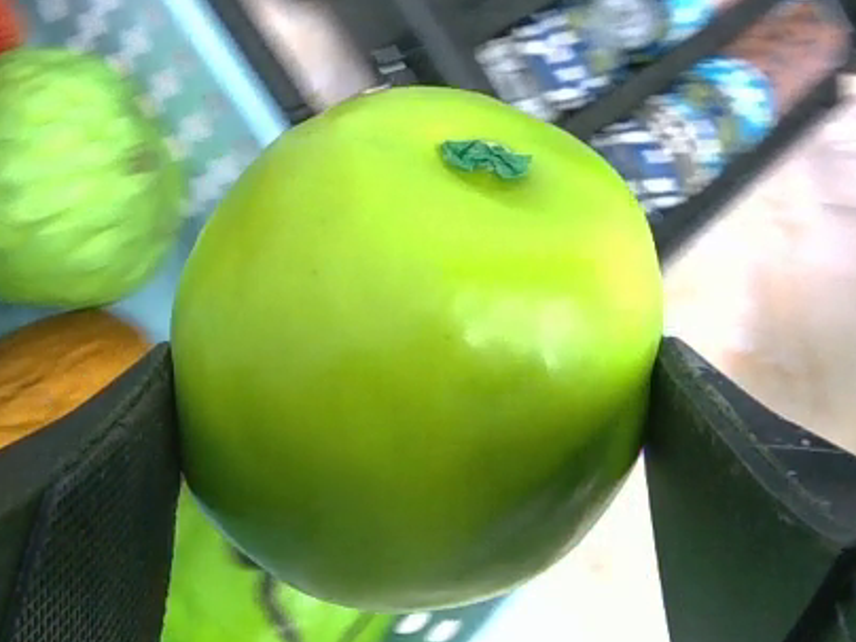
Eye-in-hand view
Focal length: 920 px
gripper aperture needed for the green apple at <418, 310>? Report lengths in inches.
2.6 inches
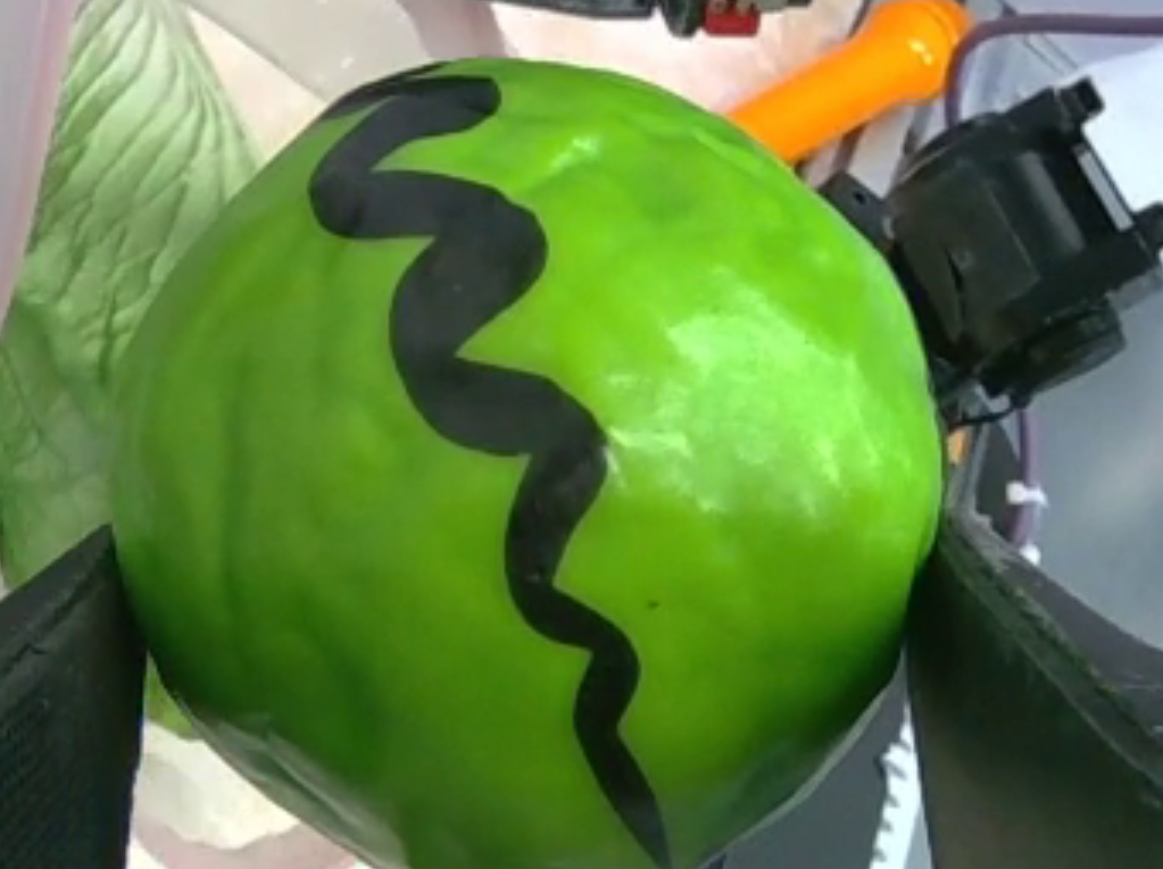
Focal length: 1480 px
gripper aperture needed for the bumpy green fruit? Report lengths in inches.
2.6 inches
